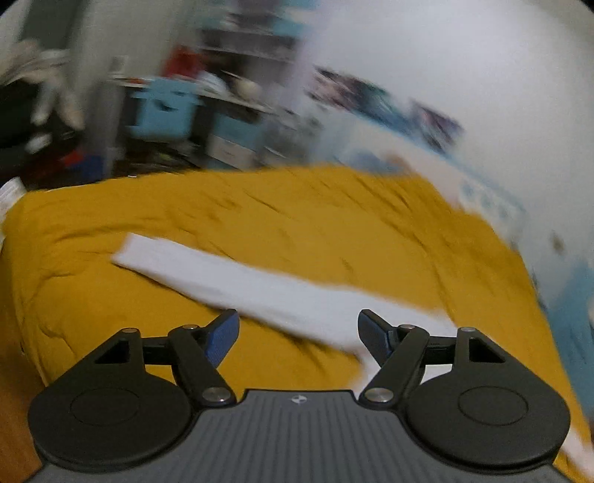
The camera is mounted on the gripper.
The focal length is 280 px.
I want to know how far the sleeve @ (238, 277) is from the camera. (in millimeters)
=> Approx. 497 mm
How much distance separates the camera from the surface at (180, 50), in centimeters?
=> Approx. 208.9 cm
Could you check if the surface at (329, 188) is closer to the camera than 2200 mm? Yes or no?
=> Yes
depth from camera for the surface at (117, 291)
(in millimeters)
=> Approx. 346 mm
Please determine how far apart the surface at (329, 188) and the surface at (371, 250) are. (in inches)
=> Approx. 19.0 in
